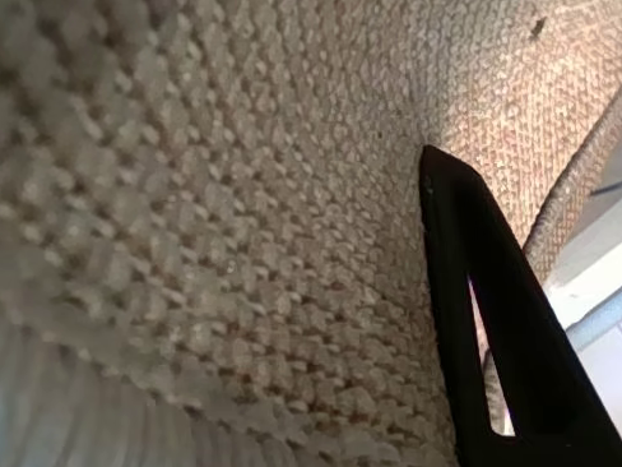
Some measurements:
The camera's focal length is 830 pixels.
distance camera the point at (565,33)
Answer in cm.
16

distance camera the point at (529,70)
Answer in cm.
15

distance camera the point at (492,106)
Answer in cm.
14

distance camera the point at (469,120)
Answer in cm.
13

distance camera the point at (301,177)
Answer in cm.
8

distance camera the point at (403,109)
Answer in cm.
11

